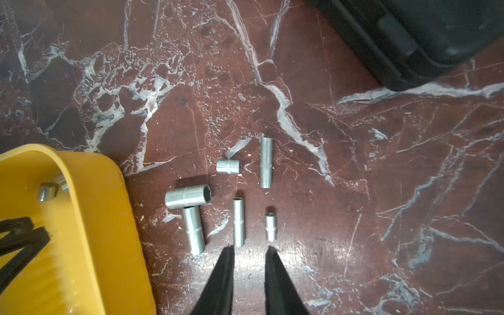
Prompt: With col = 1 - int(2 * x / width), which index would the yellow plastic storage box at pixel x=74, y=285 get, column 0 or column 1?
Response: Column 1

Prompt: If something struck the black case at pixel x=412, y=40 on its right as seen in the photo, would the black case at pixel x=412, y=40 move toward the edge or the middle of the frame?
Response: The middle

